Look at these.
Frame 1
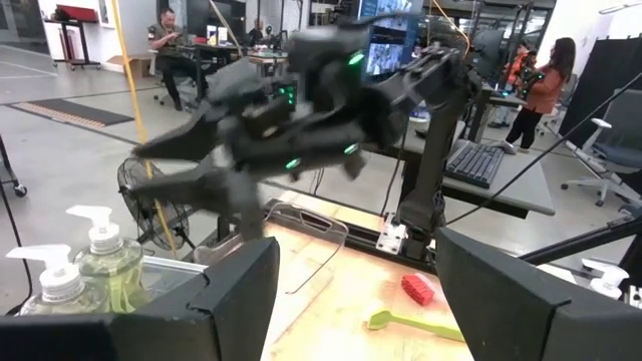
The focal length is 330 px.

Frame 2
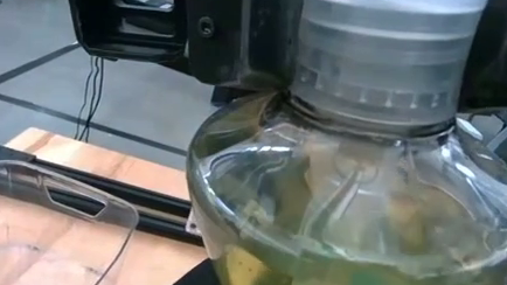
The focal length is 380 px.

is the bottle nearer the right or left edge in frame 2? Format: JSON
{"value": "right"}

